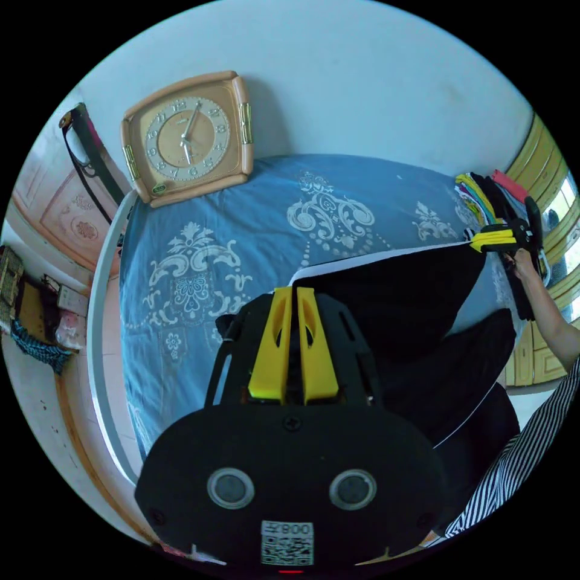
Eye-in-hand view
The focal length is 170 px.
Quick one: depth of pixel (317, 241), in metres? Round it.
0.41
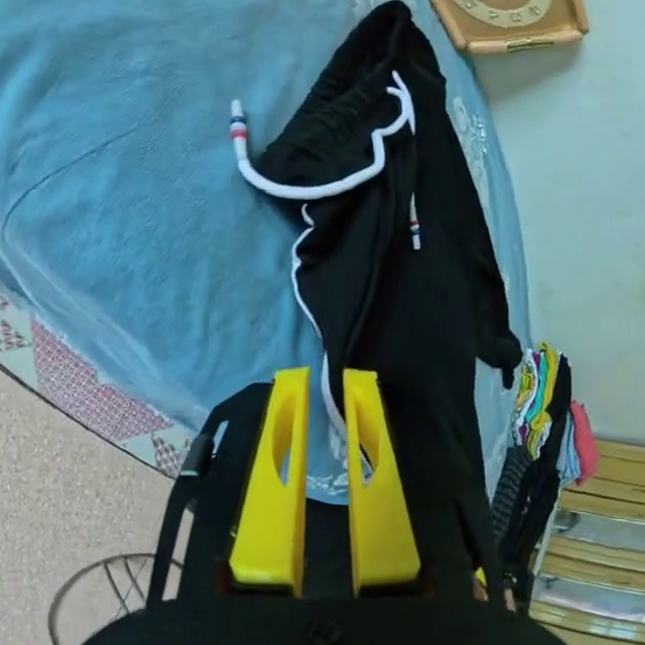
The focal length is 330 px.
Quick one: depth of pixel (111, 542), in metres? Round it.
0.62
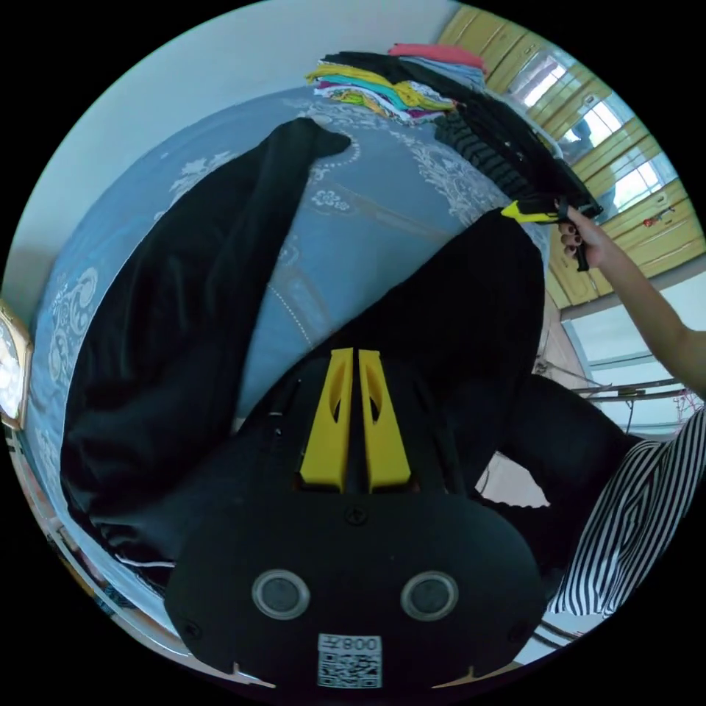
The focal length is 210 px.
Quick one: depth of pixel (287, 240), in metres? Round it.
0.23
